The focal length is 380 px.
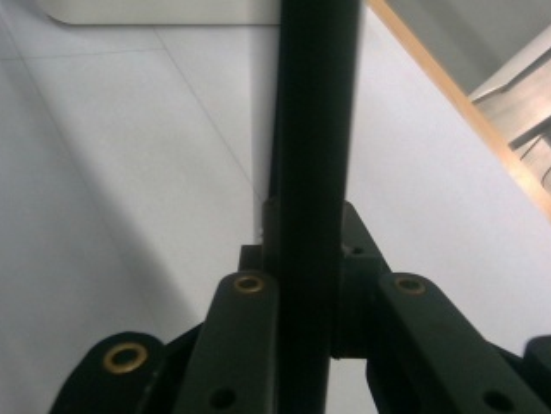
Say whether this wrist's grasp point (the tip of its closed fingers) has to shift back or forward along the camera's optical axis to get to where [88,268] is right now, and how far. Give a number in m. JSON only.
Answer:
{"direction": "forward", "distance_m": 0.064}

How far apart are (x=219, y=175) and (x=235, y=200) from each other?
0.065 feet

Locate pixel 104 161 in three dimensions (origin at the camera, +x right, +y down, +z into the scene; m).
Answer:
(-0.096, -0.025, 0.207)

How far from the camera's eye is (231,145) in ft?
0.830

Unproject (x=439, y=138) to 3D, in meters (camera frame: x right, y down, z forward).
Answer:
(0.165, -0.068, 0.377)

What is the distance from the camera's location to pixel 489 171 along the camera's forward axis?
38.8 cm

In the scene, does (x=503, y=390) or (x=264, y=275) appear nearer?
(x=503, y=390)

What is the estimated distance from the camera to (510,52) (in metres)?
1.507

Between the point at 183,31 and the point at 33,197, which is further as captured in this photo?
the point at 183,31

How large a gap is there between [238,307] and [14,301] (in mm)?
140

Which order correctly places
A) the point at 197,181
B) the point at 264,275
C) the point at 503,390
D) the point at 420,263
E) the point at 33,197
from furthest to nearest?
the point at 420,263 > the point at 197,181 > the point at 33,197 > the point at 264,275 > the point at 503,390

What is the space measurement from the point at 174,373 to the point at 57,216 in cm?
15.1

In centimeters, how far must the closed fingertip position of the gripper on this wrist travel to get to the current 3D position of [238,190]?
12.9

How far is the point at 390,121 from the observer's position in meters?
0.352

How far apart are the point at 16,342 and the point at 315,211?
0.491 feet

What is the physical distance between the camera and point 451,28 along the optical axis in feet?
5.322

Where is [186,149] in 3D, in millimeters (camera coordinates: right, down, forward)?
(-56, -36, 235)

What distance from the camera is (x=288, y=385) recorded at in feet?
0.270

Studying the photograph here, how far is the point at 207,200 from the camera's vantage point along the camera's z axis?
0.223 meters

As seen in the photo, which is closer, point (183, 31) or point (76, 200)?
point (76, 200)

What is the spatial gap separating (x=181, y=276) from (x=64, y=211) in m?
0.067

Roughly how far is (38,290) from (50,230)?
30 millimetres

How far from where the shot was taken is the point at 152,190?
0.692ft

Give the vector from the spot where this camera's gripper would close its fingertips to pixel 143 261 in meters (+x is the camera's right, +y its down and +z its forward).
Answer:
(-0.074, 0.021, 0.077)

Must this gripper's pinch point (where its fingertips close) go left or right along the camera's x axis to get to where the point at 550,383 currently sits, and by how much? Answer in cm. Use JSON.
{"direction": "right", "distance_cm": 3.3}

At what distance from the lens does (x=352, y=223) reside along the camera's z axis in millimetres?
101

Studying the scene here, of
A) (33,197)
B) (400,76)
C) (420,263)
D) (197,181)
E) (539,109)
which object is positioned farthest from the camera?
(539,109)
